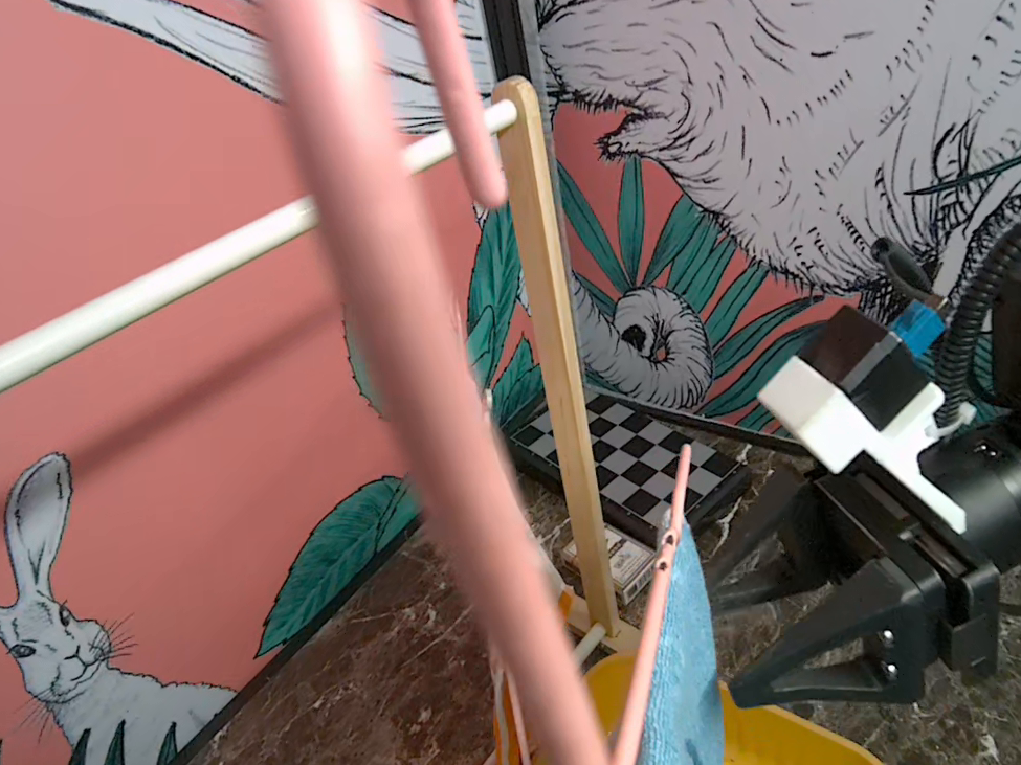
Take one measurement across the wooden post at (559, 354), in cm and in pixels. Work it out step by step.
Actual size ~ 44.0 cm
Edges: (512, 77), (608, 632)
Apparent size = sqrt((608 - 512)**2 + (632 - 77)**2) = 563 px
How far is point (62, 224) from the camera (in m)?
0.527
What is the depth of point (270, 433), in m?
0.700
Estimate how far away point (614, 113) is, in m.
0.828
